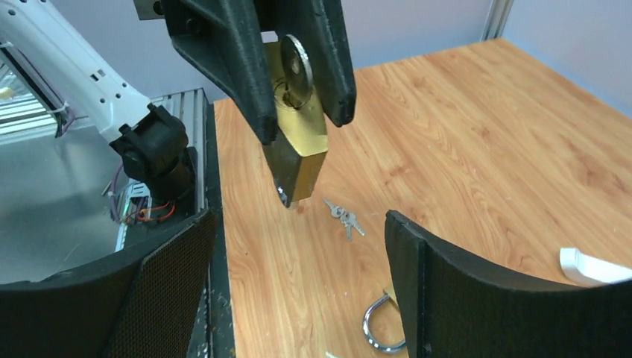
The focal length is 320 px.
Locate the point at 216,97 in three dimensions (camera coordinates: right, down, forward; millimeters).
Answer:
(-226, -186, 748)

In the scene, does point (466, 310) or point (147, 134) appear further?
point (147, 134)

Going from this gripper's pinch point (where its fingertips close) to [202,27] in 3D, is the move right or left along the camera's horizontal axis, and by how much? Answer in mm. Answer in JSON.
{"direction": "left", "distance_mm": 40}

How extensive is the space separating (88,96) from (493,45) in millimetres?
816

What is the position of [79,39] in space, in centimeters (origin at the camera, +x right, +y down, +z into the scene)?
(-26.9, -15.8, 36.5)

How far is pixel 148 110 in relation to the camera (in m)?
0.41

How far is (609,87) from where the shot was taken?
0.57 metres

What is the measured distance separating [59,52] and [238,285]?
1.105 feet

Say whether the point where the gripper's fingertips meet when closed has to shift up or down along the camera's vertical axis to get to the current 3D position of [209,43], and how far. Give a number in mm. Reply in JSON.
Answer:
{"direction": "up", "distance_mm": 74}

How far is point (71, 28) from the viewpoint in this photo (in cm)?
36.3

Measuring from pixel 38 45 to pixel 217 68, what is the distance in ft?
1.16

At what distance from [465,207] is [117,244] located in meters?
0.51

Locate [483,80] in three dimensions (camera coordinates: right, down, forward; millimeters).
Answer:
(353, -201, 660)

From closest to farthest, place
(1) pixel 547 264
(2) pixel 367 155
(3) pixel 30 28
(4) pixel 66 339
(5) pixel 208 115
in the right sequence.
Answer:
(4) pixel 66 339 → (3) pixel 30 28 → (1) pixel 547 264 → (2) pixel 367 155 → (5) pixel 208 115

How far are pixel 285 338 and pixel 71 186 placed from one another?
0.47 meters

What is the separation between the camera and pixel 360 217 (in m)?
0.46

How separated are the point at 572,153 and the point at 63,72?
0.71m

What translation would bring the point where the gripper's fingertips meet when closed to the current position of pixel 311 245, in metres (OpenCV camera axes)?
(0.003, 0.073, 0.290)

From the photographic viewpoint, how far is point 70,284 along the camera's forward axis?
65 millimetres

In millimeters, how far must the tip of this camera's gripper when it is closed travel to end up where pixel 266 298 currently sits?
283

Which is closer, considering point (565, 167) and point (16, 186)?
point (565, 167)

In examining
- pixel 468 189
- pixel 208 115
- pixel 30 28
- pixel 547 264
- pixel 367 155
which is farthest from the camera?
pixel 208 115

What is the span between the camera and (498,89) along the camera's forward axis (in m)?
0.64

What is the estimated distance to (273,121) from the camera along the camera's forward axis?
9.1 cm

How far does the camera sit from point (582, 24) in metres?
0.59

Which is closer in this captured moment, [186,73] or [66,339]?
[66,339]

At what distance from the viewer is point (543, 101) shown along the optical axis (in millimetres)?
598
